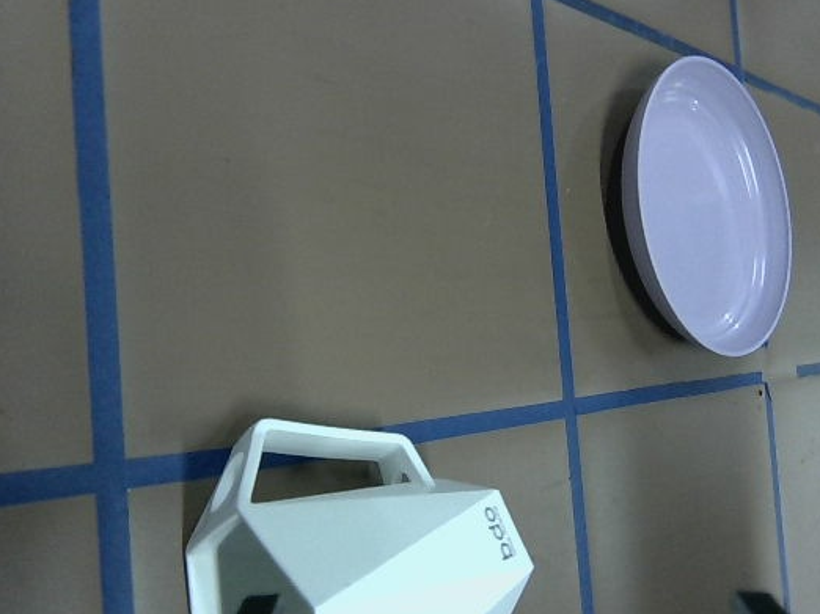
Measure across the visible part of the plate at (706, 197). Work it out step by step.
Real span ≈ 19.3 cm
Edge pixels: (692, 56), (719, 352)
Span in pixels = √((719 - 692)² + (352 - 56)²) = 297 px
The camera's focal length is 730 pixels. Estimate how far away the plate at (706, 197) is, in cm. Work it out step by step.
Depth = focal length × real span / span in pixels = 730 × 19.3 / 297 = 47.4 cm
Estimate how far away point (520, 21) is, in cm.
39.5
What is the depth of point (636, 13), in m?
0.47
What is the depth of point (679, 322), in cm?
43.6
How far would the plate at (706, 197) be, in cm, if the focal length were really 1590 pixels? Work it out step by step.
Depth = focal length × real span / span in pixels = 1590 × 19.3 / 297 = 103.3 cm
